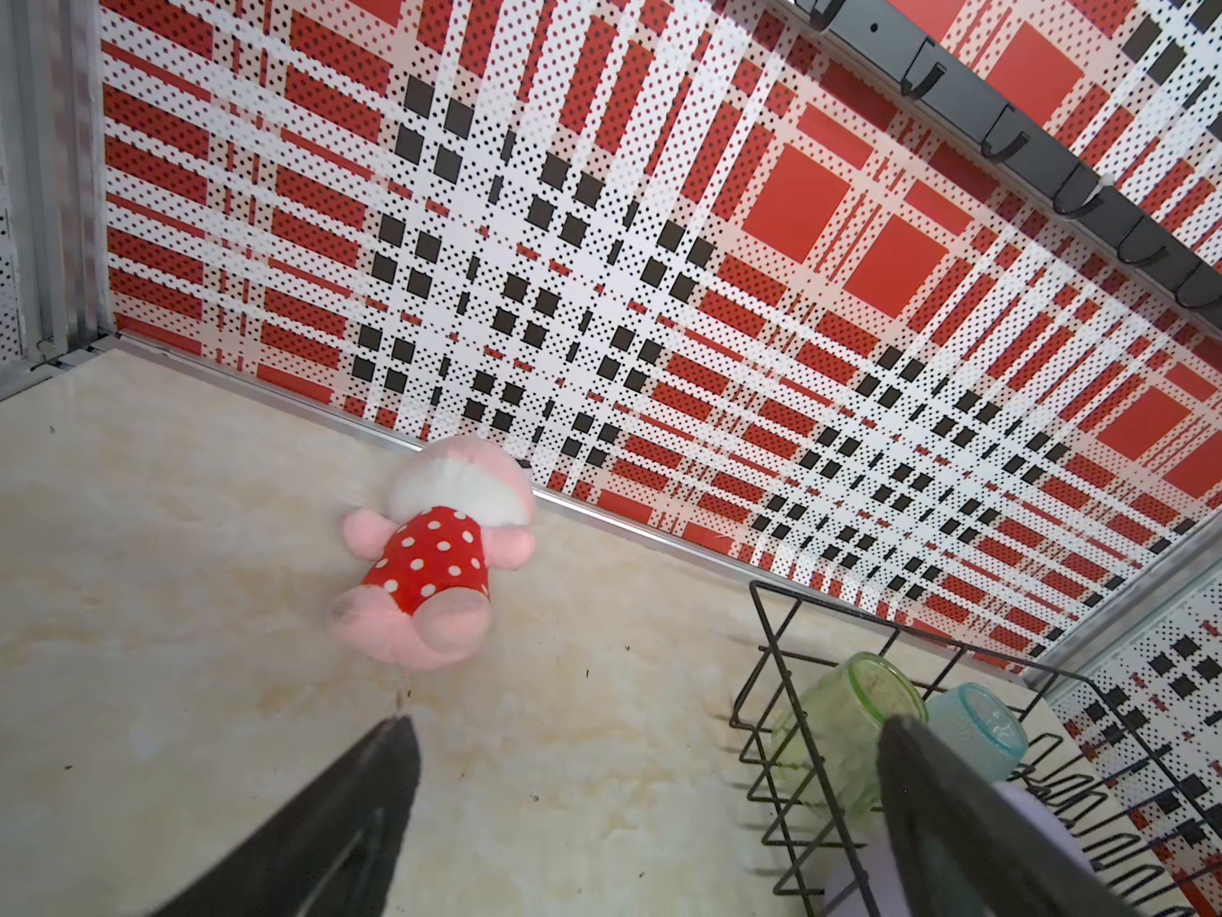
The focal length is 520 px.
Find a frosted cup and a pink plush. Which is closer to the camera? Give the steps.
Frosted cup: at (862, 692), depth ≈ 35.6 cm
Pink plush: at (415, 616), depth ≈ 30.9 cm
Compare the depths: 30.9 < 35.6
Answer: pink plush
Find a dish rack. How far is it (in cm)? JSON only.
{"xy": [1056, 772], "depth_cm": 57.3}
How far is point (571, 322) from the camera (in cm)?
50.0
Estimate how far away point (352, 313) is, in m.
0.482
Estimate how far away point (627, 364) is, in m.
0.527
